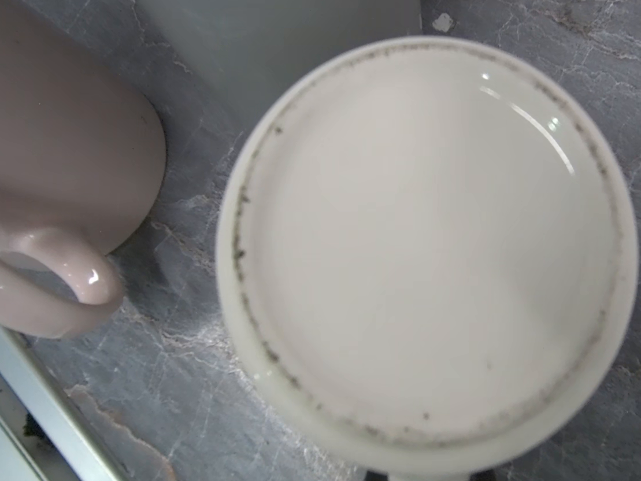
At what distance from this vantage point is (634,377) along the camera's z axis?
0.117 metres

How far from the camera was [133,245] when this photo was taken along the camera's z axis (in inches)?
7.18

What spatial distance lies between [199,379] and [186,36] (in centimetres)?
11.0

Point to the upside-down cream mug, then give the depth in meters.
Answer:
(422,251), 0.069 meters

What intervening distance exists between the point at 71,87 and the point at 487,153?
0.450 ft

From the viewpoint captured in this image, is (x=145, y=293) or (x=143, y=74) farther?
(x=143, y=74)

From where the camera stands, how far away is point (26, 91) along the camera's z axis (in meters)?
0.138

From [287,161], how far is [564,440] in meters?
0.129

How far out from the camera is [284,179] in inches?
2.97

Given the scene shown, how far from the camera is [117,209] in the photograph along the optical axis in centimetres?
17.0

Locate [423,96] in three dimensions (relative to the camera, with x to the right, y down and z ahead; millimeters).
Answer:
(20, -26, 73)

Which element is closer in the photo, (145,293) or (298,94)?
(298,94)

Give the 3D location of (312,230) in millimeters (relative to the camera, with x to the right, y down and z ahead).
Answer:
(-1, -2, 74)

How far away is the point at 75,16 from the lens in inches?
8.41

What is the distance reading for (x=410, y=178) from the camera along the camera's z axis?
0.072m

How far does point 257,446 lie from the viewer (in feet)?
0.497

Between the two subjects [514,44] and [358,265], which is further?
[514,44]

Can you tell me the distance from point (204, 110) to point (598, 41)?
17.1cm
